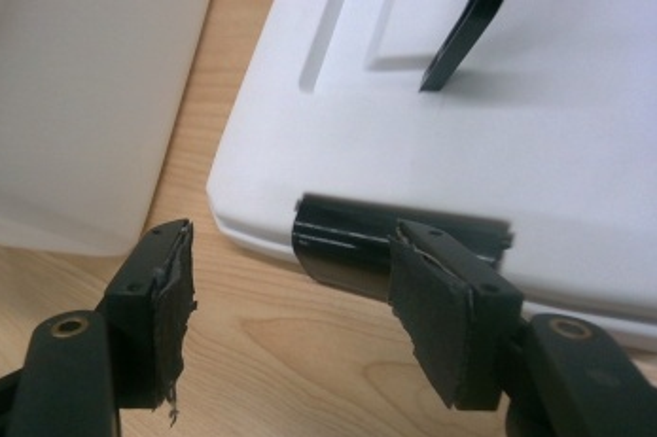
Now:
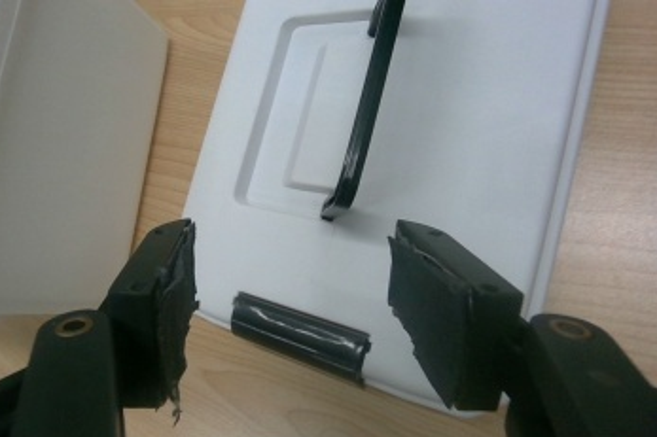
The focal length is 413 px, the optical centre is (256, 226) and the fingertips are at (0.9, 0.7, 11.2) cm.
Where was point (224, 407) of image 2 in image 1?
[270, 366]
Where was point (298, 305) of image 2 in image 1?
[392, 198]
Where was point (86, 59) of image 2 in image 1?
out of view
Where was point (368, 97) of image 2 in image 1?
out of view
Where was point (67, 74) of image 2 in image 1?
out of view
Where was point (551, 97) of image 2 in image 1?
out of view
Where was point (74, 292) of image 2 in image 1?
[95, 216]
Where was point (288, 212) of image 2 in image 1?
[375, 91]
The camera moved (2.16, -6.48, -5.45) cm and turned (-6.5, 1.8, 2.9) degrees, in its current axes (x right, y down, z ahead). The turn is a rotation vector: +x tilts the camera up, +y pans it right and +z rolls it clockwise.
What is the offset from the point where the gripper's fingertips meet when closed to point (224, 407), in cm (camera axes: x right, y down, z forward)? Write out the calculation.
Same point in image 1: (270, 366)
Lens distortion: small
Without the rotation = (270, 366) rotated by (6.5, -1.8, -2.9) degrees = (262, 315)
Parallax in y = 315 - 407 = -92 px
Pixels from centre = 315 - 226 = 89 px
Depth = (focal length · move down - pixels from centre · move ahead) / parallax = (413 · (-6.48) - 89 · (-5.45)) / (-92) = (-2676.24 - (-485.05)) / (-92) = -2191.19 / (-92) = 23.8 cm
Right of the camera = (x - centre x) · depth / focal length = (224 - 256) · 23.8 / 413 = -1.8 cm
Down from the camera = (y - centre y) · depth / focal length = (407 - 226) · 23.8 / 413 = 10.4 cm
Offset = (right, down, depth) - fingertips = (-1.8, 10.4, 23.8) - (0.9, 0.7, 11.2) = (-2.7, 9.7, 12.6) cm
Is that point where the fingertips would close? no
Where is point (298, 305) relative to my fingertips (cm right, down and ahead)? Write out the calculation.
Same point in image 1: (392, 198)
Lens distortion: small
Without the rotation = (392, 198) rotated by (6.5, -1.8, -2.9) degrees = (377, 144)
Parallax in y = 144 - 305 = -161 px
Pixels from centre = 144 - 226 = -82 px
Depth = (focal length · move down - pixels from centre · move ahead) / parallax = (413 · (-6.48) - (-82) · (-5.45)) / (-161) = (-2676.24 - 446.9) / (-161) = -3123.14 / (-161) = 19.4 cm
Right of the camera = (x - centre x) · depth / focal length = (298 - 256) · 19.4 / 413 = 2.0 cm
Down from the camera = (y - centre y) · depth / focal length = (305 - 226) · 19.4 / 413 = 3.7 cm
Offset = (right, down, depth) - fingertips = (2.0, 3.7, 19.4) - (0.9, 0.7, 11.2) = (1.1, 3.0, 8.2) cm
Is that point where the fingertips would close? no
